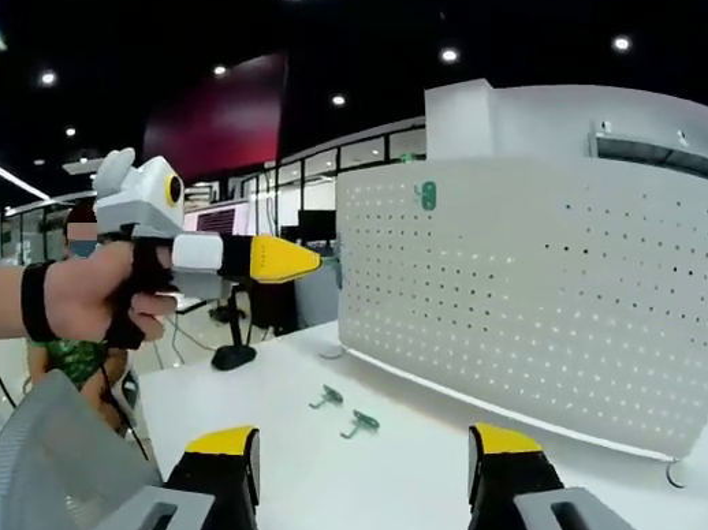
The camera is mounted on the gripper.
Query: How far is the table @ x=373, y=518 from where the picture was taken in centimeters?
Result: 19.8 centimeters.
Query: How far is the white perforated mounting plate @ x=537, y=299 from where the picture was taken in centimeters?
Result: 31.3 centimeters.
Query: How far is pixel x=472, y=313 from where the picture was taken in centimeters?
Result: 38.6 centimeters.
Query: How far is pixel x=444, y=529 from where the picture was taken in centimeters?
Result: 17.5 centimeters.
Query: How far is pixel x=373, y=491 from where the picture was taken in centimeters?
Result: 23.6 centimeters.
